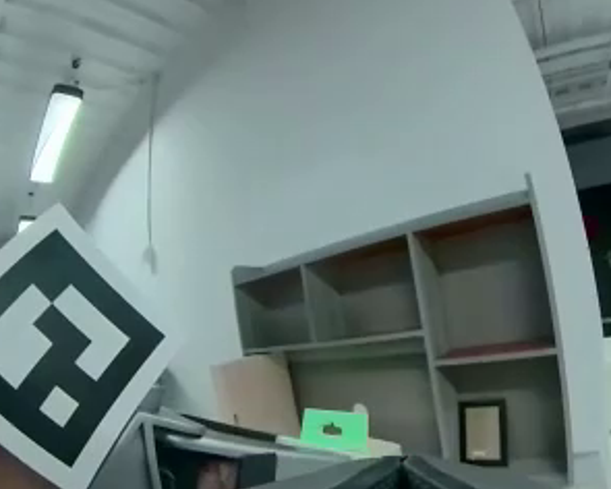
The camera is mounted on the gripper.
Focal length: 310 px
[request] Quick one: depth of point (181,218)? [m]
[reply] 1.551 metres
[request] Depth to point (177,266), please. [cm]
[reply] 154.9 centimetres
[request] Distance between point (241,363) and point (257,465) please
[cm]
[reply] 81.2 centimetres
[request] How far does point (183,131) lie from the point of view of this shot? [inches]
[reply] 64.7 inches
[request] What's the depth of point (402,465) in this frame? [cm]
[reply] 8.5 centimetres
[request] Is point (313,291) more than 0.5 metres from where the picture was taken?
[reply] yes
